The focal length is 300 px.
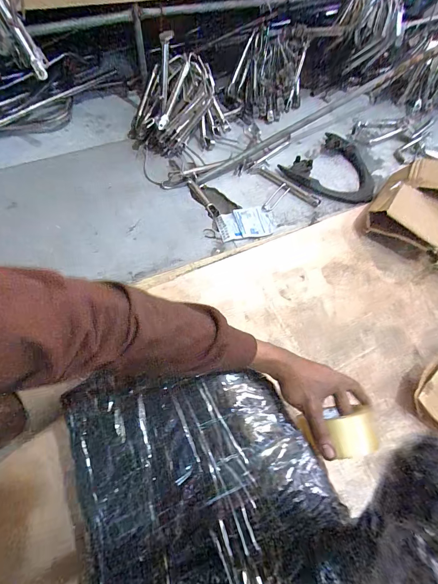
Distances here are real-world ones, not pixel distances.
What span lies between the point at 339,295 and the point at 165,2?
97.8cm

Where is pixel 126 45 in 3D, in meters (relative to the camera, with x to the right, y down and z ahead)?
(-0.307, -0.816, 1.007)

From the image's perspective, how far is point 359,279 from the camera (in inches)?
31.27

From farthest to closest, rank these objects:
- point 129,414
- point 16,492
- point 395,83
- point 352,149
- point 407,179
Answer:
point 395,83, point 352,149, point 407,179, point 16,492, point 129,414

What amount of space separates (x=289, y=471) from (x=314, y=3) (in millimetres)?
1486

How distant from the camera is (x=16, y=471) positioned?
1.803 ft

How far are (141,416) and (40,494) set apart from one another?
313 millimetres

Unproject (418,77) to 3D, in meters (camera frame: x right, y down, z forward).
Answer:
(0.805, -0.864, 1.227)

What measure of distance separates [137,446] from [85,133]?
1.061 m

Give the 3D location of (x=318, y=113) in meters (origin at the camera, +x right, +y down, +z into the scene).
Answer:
(0.354, -0.635, 1.085)

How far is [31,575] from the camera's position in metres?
0.473

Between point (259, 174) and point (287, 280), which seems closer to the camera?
point (287, 280)

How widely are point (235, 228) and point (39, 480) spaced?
2.402 feet

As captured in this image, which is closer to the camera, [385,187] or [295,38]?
[385,187]

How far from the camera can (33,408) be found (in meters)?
0.542

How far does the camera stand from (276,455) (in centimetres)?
36.5

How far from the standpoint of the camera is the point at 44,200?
3.069 feet

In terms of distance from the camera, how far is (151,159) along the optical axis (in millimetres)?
1018

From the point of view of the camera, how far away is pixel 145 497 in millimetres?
376

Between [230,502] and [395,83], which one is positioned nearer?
[230,502]

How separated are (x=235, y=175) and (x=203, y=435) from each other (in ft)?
2.784

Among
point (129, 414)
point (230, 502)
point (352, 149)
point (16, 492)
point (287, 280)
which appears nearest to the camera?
point (230, 502)

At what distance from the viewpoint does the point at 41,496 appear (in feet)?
1.754
